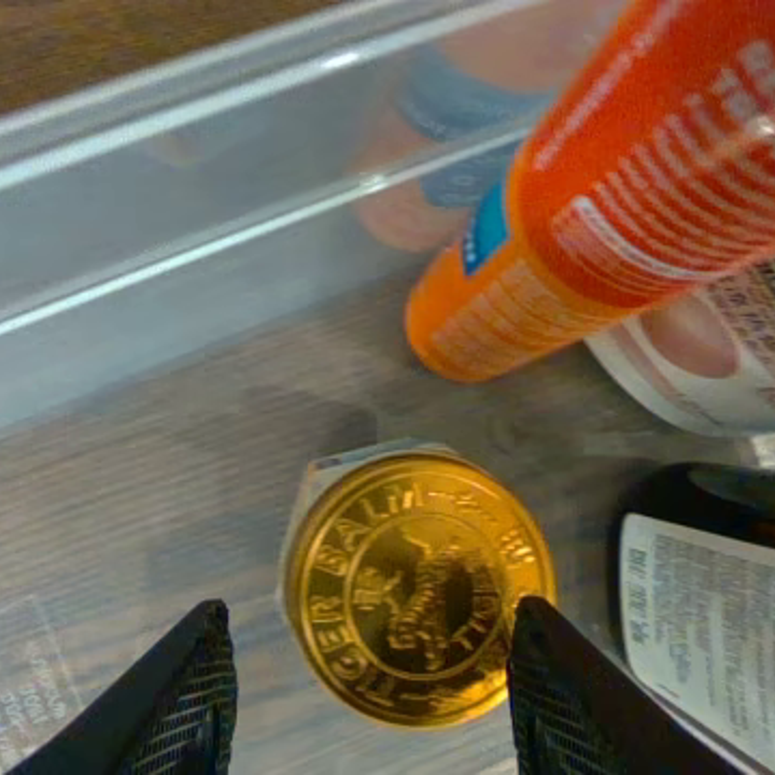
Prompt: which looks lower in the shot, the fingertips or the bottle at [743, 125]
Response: In the shot, the fingertips appear lower than the bottle at [743, 125].

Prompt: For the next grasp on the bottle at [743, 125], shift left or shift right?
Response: Right, that's it.

